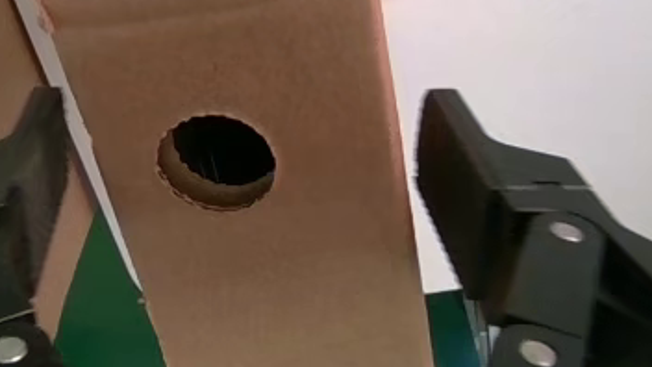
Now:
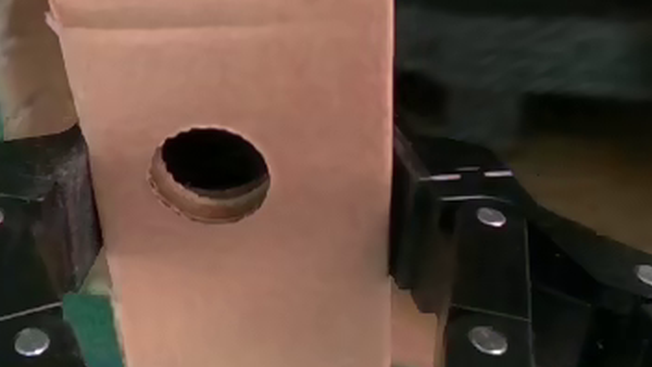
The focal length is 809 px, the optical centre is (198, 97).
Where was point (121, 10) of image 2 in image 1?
moved
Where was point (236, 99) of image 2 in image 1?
moved
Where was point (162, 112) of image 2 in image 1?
moved
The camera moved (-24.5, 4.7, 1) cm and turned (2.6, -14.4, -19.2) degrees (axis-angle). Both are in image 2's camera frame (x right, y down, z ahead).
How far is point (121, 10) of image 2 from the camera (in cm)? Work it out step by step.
Match in image 1: it moved, so can't triangulate
Depth by eye ~ 13.1 cm
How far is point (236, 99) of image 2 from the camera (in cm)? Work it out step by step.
Match in image 1: it moved, so can't triangulate
Depth by eye ~ 13.5 cm
